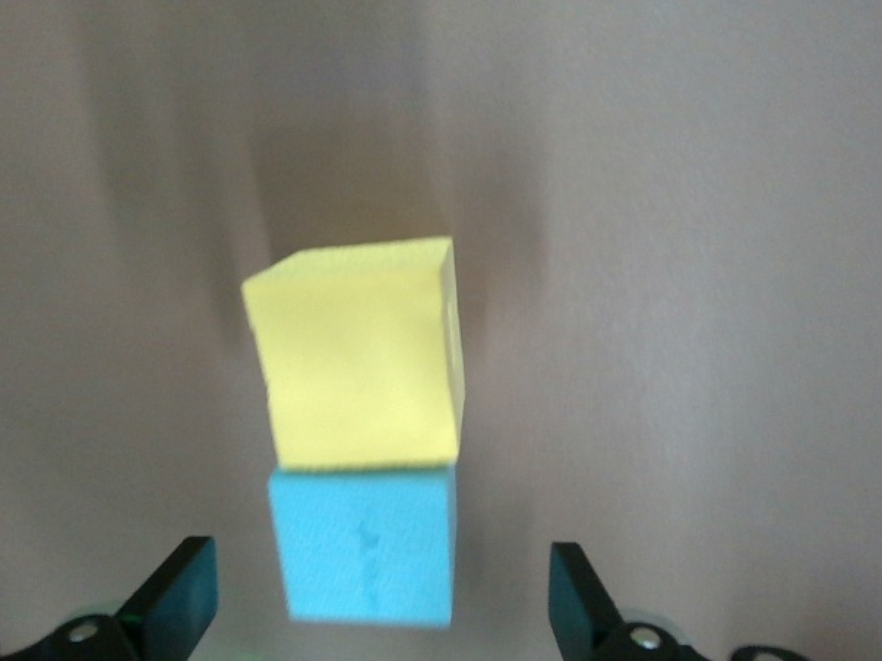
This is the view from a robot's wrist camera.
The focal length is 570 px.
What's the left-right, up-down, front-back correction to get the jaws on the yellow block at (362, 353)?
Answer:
0.6 centimeters to the left, 6.3 centimeters up, 0.5 centimeters forward.
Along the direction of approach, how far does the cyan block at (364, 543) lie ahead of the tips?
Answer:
Approx. 2.1 centimeters.
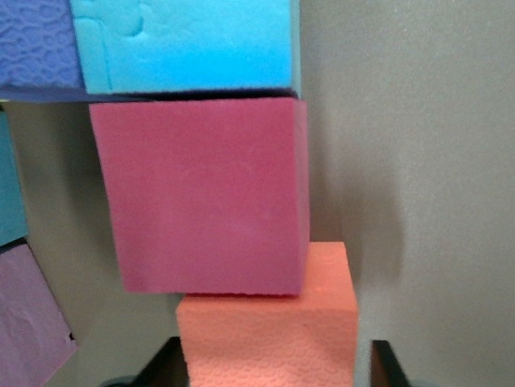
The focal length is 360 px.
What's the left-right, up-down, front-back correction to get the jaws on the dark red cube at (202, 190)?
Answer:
1.8 centimeters to the left, 7.7 centimeters up, 5.4 centimeters back.
